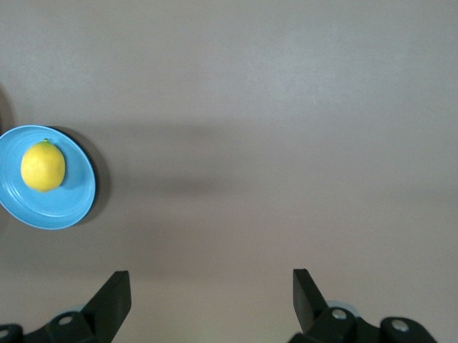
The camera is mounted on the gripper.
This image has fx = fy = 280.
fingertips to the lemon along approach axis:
305 mm.
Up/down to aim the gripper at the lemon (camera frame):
Up.
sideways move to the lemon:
Left: 300 mm.
